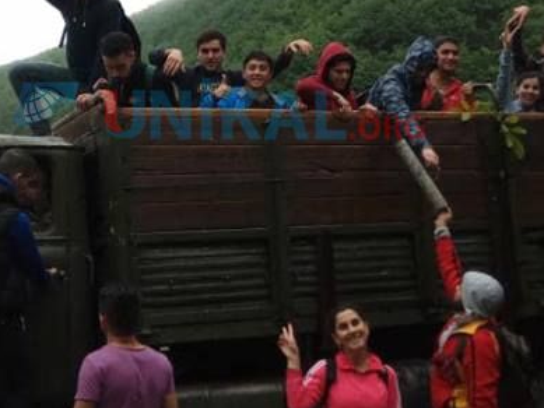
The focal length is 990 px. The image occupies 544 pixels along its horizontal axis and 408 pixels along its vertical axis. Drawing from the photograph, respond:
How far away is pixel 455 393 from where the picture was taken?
4668 millimetres

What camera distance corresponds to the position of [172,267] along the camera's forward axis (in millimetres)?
5044

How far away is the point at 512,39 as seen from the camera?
652 centimetres

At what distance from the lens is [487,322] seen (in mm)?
4589

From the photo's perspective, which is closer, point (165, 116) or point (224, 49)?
point (165, 116)

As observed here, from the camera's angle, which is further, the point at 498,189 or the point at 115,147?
the point at 498,189

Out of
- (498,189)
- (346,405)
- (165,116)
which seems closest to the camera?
(346,405)

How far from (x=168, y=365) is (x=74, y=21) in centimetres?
259

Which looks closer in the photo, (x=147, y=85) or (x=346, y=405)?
(x=346, y=405)

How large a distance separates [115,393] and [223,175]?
5.61 ft

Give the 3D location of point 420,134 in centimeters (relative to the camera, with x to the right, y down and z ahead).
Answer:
(83, -39, 559)

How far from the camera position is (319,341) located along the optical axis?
5.62 metres

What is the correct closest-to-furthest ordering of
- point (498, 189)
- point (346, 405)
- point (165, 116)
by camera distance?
point (346, 405) → point (165, 116) → point (498, 189)

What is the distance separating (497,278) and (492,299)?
1.44 metres

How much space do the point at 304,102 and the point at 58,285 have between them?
1733mm

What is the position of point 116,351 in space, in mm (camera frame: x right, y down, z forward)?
(-591, 555, 3779)

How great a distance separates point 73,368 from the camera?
16.8 ft

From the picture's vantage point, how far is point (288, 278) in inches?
208

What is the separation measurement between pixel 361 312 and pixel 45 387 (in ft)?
5.70

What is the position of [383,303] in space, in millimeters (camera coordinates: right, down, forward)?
(613, 545, 5570)

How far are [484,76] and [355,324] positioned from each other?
26495 millimetres

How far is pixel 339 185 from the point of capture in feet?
18.0

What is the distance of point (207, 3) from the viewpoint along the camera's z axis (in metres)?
61.6
